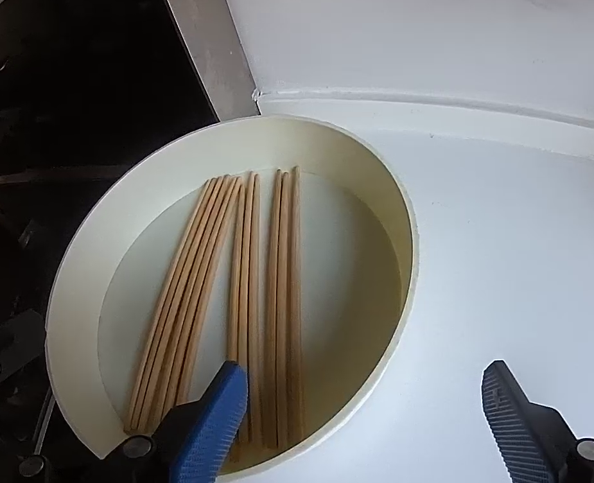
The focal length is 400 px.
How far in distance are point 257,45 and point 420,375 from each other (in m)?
0.350

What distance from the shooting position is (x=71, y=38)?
322 millimetres

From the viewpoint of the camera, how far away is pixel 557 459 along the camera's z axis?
5.7cm

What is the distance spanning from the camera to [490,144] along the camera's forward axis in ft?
1.178

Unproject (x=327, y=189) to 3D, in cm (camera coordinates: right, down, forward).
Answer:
(2.5, -4.4, 33.5)

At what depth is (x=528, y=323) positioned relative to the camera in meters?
0.249

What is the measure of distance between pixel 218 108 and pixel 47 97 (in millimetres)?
257

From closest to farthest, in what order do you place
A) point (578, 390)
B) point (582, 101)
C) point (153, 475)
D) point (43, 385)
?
point (153, 475)
point (578, 390)
point (582, 101)
point (43, 385)

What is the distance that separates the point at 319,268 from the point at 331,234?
1.23 inches

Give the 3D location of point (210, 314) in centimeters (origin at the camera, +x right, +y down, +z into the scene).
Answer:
(-6.7, 5.4, 29.4)

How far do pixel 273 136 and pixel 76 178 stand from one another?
366 mm

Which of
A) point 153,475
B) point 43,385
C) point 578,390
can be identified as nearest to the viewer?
point 153,475

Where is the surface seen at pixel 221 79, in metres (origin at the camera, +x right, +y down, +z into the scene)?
(-0.079, -0.159, 0.366)

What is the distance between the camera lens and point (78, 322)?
0.978 ft

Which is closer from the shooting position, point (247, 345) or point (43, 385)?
point (247, 345)

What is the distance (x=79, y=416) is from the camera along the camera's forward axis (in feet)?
0.727

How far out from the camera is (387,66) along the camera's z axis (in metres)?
0.353

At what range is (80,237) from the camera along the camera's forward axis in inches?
12.38

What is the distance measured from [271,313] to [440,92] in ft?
0.869

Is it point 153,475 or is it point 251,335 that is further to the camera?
point 251,335

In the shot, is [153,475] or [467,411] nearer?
[153,475]

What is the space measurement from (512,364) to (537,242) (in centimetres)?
11.2

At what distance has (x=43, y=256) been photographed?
1.322 ft
